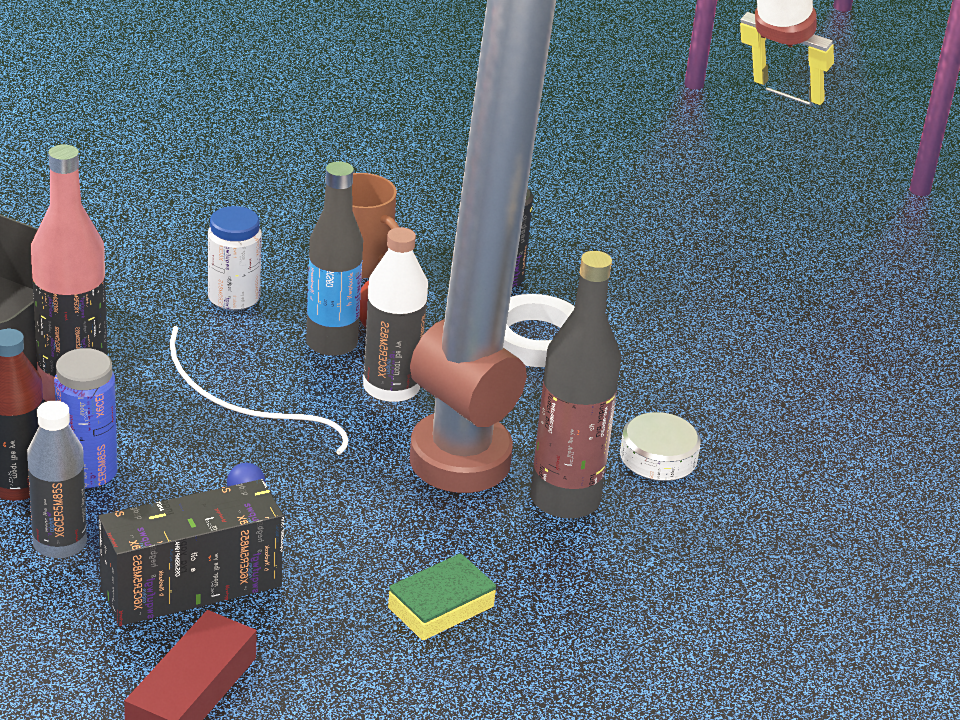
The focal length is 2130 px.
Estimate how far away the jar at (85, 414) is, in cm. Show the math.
Actual span ≈ 14.9 cm
Edges: (83, 348), (89, 487)
Apparent span = √((89 − 83)² + (487 − 348)²) = 139 px
Depth = focal length × actual span ÷ apparent span = 2130 × 14.9 ÷ 139 = 228.3 cm
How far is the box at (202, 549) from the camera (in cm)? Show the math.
Actual span ≈ 18.0 cm
Edges: (100, 572), (282, 532)
Apparent span = √((282 − 100)² + (572 − 532)²) = 186 px
Depth = focal length × actual span ÷ apparent span = 2130 × 18.0 ÷ 186 = 206.1 cm
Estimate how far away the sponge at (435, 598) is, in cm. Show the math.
Actual span ≈ 9.6 cm
Edges: (399, 616), (485, 575)
Apparent span = √((485 − 399)² + (616 − 575)²) = 95 px
Depth = focal length × actual span ÷ apparent span = 2130 × 9.6 ÷ 95 = 215.2 cm
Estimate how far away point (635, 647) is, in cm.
208.3
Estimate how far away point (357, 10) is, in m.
3.140
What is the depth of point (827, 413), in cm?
242.0
